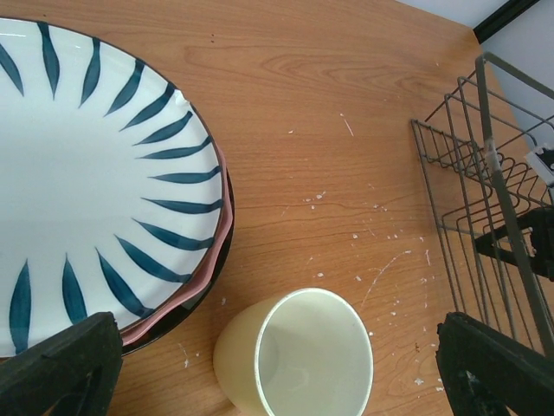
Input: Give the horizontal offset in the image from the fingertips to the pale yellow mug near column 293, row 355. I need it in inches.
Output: 0.5 inches to the right, roughly.
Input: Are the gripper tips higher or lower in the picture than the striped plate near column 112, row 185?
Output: In the picture, the gripper tips appear lower than the striped plate near column 112, row 185.
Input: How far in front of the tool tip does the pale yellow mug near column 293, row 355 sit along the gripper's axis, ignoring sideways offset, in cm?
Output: 12.4 centimetres in the pointing direction.
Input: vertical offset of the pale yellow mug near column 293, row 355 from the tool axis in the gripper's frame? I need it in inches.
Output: Go 5.8 inches down.
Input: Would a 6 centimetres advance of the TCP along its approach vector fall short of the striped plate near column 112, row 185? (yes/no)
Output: yes
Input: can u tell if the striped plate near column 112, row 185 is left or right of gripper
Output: Left, judging by the image.
